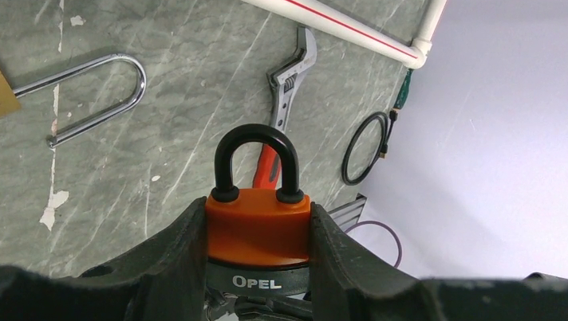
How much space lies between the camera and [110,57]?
0.740ft

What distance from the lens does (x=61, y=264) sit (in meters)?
0.271

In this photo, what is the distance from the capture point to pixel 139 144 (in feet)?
0.915

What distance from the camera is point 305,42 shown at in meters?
0.366

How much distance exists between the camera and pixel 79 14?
20.8 cm

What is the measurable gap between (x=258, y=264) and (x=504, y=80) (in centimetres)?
65.5

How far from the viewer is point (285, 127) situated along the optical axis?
41.4 cm

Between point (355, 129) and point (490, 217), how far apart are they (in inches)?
12.34

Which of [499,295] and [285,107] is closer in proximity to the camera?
[499,295]

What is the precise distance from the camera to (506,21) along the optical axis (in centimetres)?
61.1

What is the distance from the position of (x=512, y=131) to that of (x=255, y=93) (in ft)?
1.661

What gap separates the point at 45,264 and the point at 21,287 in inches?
10.89

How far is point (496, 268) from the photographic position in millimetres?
647

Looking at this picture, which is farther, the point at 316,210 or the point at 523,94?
the point at 523,94

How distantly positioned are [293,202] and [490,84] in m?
0.642

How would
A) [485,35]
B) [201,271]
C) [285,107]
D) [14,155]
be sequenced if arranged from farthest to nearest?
[485,35] → [285,107] → [14,155] → [201,271]

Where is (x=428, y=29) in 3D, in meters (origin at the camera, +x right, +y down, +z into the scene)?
(0.247, -0.225, 0.595)

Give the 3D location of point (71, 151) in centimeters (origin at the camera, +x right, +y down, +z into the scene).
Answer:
(-15.1, -0.6, 23.9)

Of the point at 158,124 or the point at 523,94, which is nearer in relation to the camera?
the point at 158,124

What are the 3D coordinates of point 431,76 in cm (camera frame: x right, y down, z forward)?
(29.3, -16.8, 69.1)

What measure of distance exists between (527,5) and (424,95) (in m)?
0.216

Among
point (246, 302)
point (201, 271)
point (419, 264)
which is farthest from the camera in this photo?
point (419, 264)

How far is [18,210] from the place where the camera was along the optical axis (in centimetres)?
22.8
